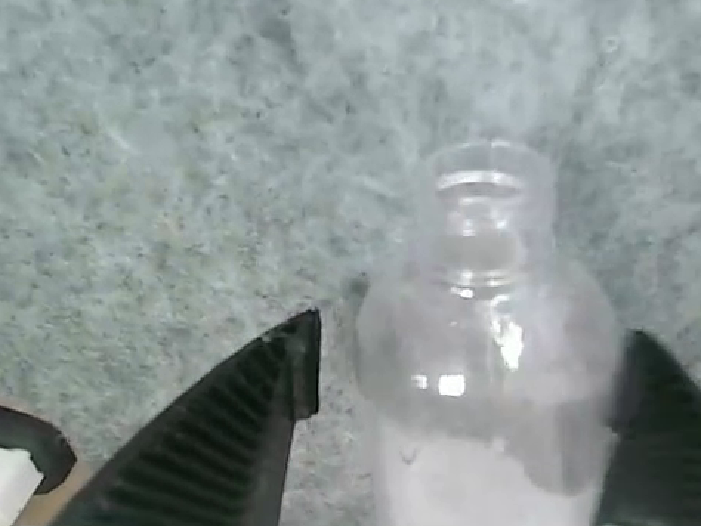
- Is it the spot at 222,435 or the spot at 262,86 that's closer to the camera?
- The spot at 222,435
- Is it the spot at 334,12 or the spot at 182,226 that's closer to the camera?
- The spot at 334,12
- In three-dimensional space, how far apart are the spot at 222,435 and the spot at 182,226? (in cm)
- 5.1 cm
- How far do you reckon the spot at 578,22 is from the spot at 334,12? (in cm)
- 4.2 cm
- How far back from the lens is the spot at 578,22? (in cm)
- 10.9 cm
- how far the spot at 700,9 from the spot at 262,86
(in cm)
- 7.6 cm
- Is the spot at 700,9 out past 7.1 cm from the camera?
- Yes
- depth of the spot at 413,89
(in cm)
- 11.8 cm
